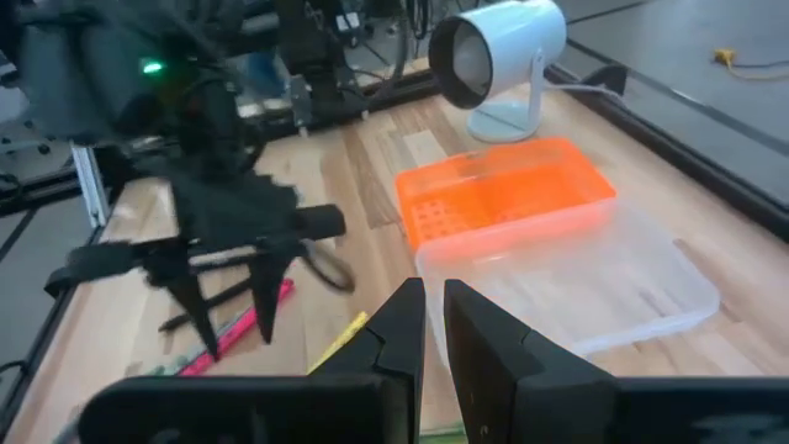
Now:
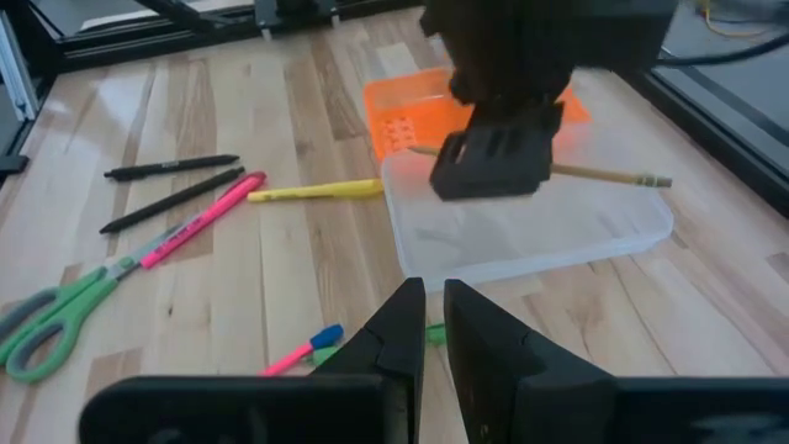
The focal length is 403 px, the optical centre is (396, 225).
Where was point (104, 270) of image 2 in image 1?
[161, 369]
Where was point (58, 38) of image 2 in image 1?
[128, 154]
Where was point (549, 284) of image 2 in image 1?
hidden
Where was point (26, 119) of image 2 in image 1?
[98, 225]
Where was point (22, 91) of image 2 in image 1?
[97, 201]
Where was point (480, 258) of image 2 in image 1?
hidden
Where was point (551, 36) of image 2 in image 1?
moved
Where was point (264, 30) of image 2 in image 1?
[301, 128]
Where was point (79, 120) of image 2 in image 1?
[142, 222]
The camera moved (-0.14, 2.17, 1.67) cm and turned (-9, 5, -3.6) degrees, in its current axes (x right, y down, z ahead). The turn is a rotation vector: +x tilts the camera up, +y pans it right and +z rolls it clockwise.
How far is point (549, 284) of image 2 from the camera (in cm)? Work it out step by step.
In image 1: hidden, so can't triangulate
Depth by eye ≈ 32.0 cm
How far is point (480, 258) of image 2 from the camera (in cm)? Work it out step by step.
In image 1: hidden, so can't triangulate
Depth by eye ≈ 33.5 cm
